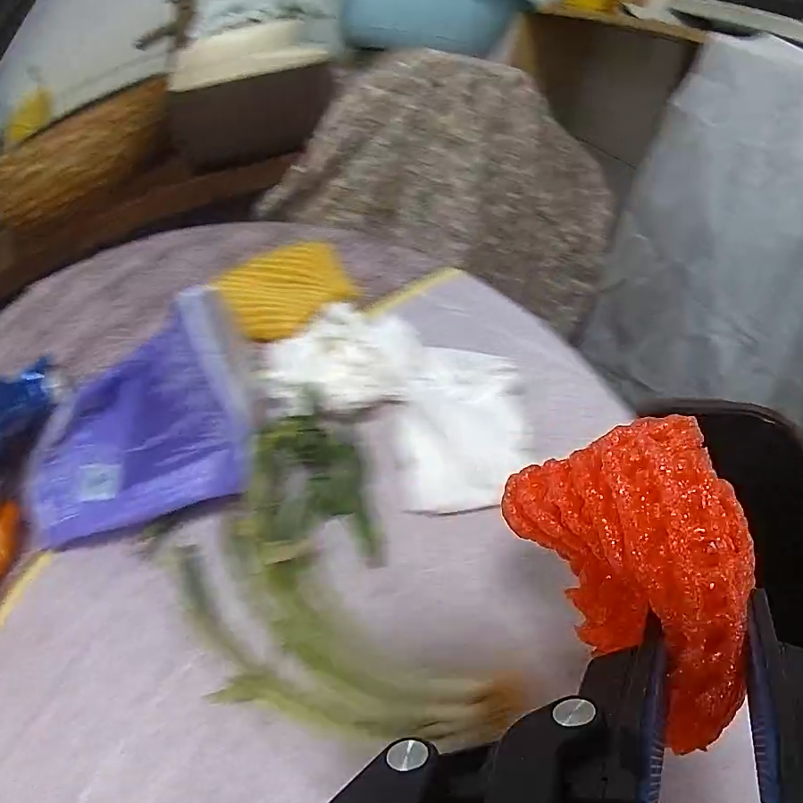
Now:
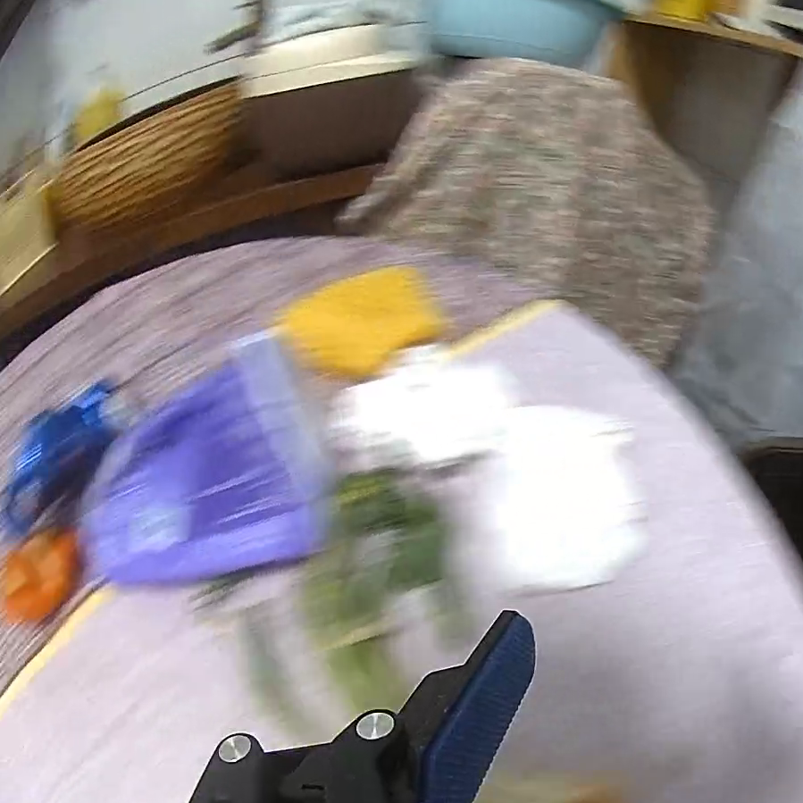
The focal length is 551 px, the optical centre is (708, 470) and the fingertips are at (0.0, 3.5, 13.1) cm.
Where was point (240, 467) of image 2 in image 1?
[173, 417]
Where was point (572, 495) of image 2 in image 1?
[473, 429]
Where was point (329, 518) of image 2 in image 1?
[255, 458]
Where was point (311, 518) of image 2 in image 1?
[239, 458]
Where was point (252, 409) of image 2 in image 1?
[187, 361]
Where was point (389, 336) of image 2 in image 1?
[307, 302]
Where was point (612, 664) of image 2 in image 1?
[513, 575]
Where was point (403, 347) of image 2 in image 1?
[320, 309]
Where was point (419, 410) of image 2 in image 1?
[336, 358]
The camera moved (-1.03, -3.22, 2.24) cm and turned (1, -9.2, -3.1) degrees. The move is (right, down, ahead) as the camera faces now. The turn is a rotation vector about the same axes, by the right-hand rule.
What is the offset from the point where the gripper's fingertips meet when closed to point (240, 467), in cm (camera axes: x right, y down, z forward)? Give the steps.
Match in image 1: (173, 417)
Lens distortion: too large to triangulate
Depth by eye ≈ 17.1 cm
Right of the camera ≈ -20.0 cm
Down from the camera ≈ -0.2 cm
Offset = (right, down, depth) - fingertips = (-20.0, -0.2, 17.1) - (0.0, 3.5, 13.1) = (-20.0, -3.7, 4.0) cm
Between the fingers? no
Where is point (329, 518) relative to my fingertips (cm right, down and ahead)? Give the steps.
Match in image 1: (255, 458)
Lens distortion: too large to triangulate
Depth by eye ≈ 19.7 cm
Right of the camera ≈ -16.5 cm
Down from the camera ≈ 2.1 cm
Offset = (right, down, depth) - fingertips = (-16.5, 2.1, 19.7) - (0.0, 3.5, 13.1) = (-16.5, -1.4, 6.6) cm
Between the fingers? no
